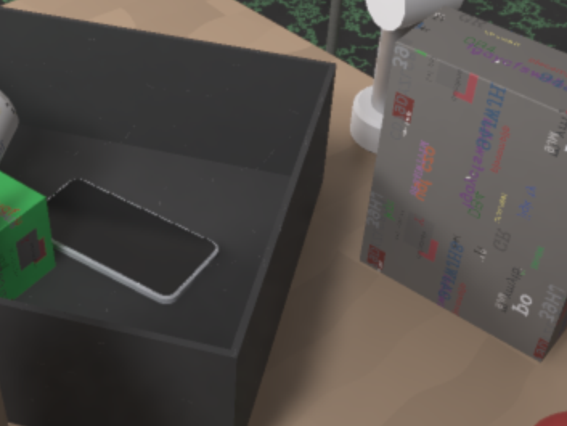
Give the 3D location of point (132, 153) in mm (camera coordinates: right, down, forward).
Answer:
(-132, -52, 823)

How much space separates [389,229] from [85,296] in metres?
0.23

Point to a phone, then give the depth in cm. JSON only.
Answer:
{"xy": [127, 241], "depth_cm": 73.1}

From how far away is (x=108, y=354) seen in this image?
1.774 ft

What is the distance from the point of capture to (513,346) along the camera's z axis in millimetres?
691

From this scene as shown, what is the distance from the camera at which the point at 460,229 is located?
0.66 metres

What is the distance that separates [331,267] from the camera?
74.0 centimetres

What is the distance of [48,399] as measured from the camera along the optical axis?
58.6 cm

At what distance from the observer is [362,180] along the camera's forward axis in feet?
2.69

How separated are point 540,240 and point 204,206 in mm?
279

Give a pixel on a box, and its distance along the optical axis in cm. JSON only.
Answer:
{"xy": [501, 174], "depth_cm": 61.5}

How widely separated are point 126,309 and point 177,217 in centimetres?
10.5

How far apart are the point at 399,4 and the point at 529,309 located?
255 millimetres

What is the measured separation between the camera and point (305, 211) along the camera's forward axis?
725mm

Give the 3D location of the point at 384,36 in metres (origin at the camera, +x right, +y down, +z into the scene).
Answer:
(0.083, -0.146, 0.789)

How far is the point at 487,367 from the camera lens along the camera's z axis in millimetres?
677
